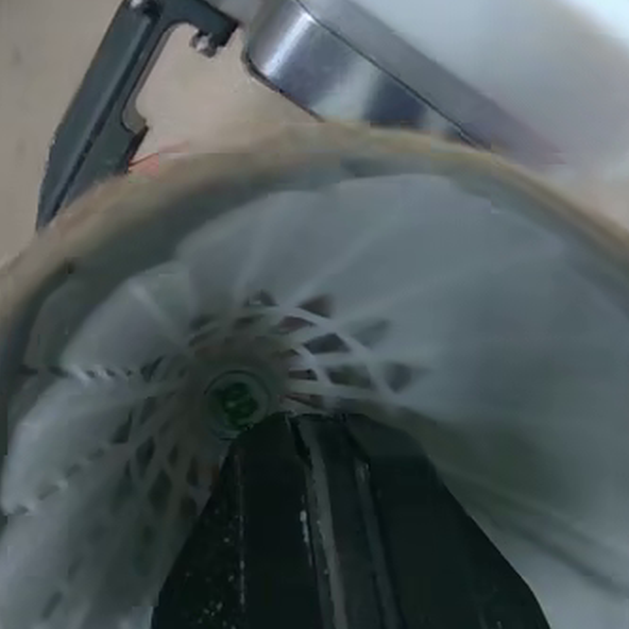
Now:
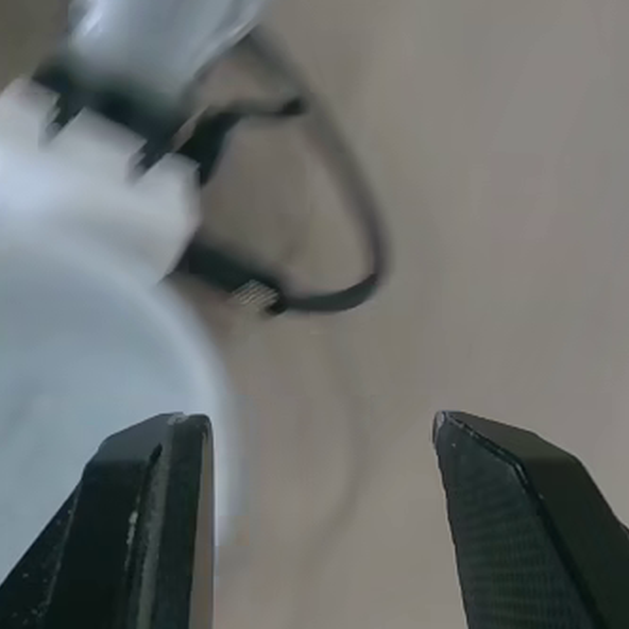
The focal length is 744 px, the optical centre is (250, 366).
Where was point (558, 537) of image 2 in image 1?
on the gripper
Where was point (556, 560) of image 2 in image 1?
on the gripper
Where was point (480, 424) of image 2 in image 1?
on the gripper
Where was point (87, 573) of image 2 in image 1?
on the gripper
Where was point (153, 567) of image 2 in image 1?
on the gripper
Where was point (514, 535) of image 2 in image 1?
on the gripper
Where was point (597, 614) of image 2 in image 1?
on the gripper
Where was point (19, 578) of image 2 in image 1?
on the gripper
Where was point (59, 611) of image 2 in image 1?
on the gripper
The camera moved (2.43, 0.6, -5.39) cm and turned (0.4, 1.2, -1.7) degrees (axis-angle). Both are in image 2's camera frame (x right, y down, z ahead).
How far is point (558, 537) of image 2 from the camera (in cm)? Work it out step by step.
Match in image 1: it moves with the camera, so can't triangulate
Estimated depth ~ 6.7 cm
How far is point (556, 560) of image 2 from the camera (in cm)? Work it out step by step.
Match in image 1: it moves with the camera, so can't triangulate
Estimated depth ~ 6.6 cm
